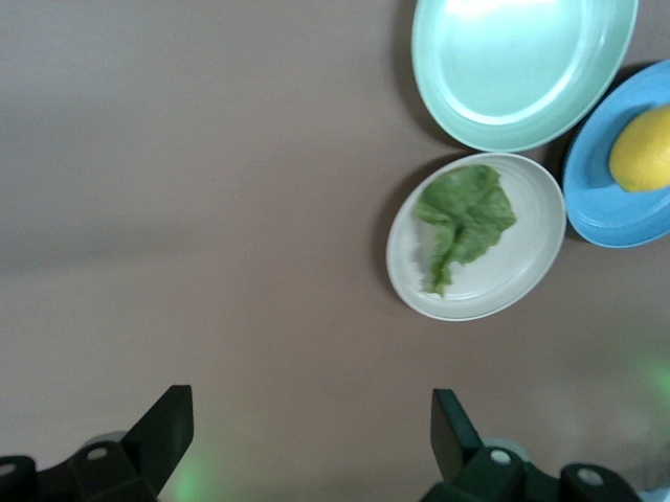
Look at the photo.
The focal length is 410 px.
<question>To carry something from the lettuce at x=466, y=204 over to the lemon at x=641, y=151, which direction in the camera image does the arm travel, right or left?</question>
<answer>right</answer>
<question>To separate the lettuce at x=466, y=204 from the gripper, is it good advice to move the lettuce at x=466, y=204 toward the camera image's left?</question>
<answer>no</answer>
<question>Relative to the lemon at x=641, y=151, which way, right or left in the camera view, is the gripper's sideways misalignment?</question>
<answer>left</answer>
